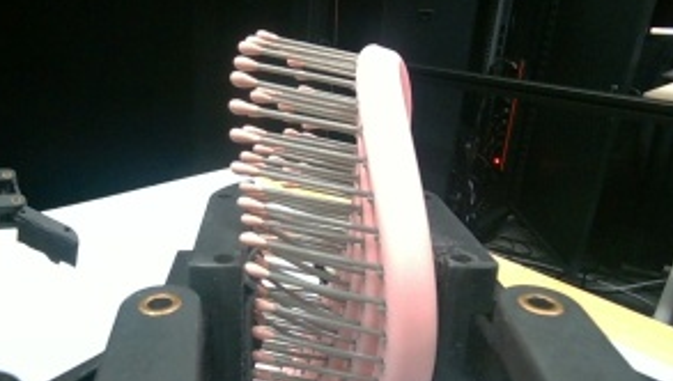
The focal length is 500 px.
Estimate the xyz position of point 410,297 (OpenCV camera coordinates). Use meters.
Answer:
(0.010, 0.015, 0.071)

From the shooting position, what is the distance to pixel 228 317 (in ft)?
0.25

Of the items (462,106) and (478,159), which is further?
(478,159)

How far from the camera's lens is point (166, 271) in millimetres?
439

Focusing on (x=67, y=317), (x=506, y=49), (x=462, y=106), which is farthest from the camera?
(x=506, y=49)

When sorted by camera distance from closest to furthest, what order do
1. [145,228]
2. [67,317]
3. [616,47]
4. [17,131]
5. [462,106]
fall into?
[67,317], [145,228], [17,131], [616,47], [462,106]

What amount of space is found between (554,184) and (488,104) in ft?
1.23

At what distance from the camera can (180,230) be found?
51.4 centimetres

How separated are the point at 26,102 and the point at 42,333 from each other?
0.93m

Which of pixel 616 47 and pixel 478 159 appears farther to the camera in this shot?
pixel 478 159

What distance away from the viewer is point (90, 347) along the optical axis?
33.6cm

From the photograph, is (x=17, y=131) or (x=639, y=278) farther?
(x=639, y=278)

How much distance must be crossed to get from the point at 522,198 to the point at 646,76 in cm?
67.0

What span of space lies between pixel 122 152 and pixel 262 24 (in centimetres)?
55.7

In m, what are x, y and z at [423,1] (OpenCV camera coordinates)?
(0.254, -0.563, 1.520)

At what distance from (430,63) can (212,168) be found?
74.0 centimetres

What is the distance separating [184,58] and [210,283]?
1353 mm

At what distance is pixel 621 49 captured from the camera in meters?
1.45

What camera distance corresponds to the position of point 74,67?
1.12 metres

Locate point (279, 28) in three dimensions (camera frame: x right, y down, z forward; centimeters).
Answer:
(-17.6, -49.1, 150.3)

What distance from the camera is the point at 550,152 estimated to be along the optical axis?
1.83 metres

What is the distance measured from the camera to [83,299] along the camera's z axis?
0.39 metres

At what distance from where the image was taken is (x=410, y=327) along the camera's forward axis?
2.79 inches
